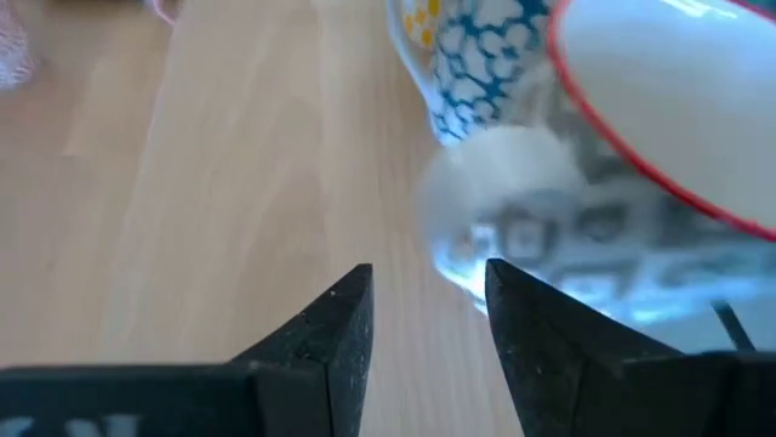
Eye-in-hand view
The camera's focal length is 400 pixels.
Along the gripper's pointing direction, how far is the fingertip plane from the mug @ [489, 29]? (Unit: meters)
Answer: About 0.052 m, forward only.
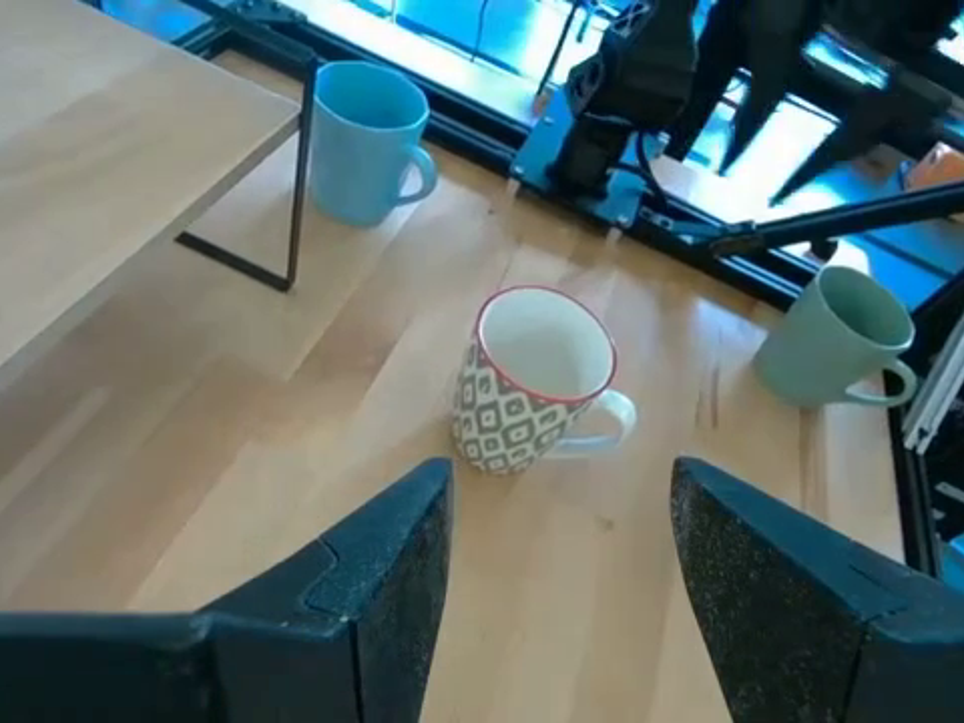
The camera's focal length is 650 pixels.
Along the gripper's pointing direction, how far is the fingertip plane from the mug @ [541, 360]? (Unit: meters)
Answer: About 0.290 m, forward only.
